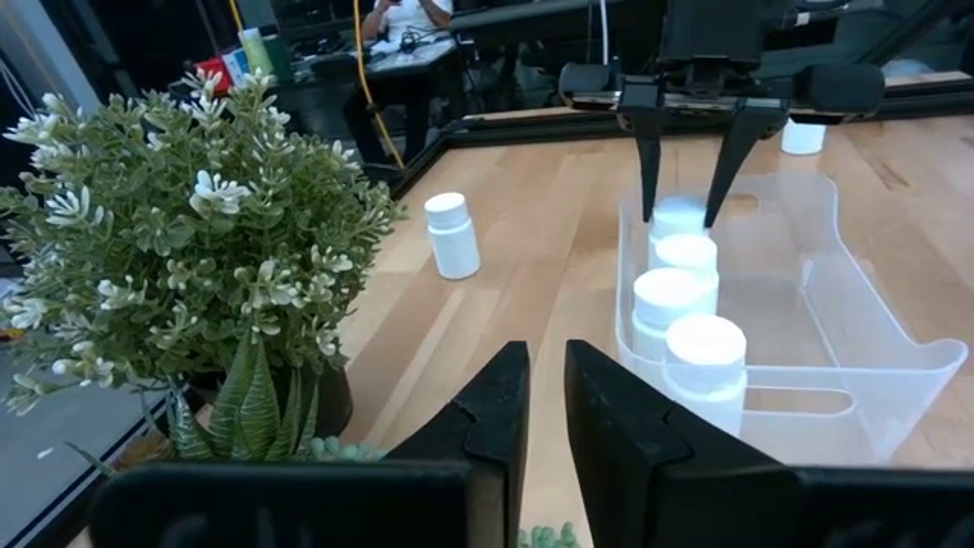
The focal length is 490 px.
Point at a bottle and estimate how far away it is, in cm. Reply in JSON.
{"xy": [448, 218], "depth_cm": 43.3}
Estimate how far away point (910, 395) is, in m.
0.197
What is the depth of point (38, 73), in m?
3.481
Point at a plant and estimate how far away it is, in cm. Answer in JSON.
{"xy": [204, 226], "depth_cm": 21.0}
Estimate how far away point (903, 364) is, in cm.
23.8
